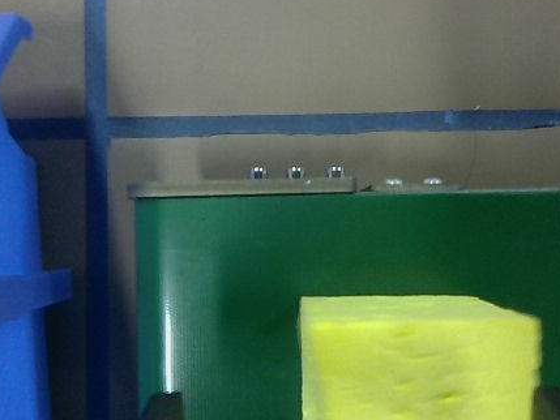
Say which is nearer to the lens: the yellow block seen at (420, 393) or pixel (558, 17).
It looks like the yellow block seen at (420, 393) is nearer.
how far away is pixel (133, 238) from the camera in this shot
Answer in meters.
It's 0.309m away.
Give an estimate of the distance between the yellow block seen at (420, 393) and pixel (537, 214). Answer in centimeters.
Best guess: 10.2cm.
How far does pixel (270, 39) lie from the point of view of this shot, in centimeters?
It's 31.1cm away.
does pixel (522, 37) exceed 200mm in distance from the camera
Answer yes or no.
Yes
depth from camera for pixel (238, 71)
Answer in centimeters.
Close to 31.1cm.
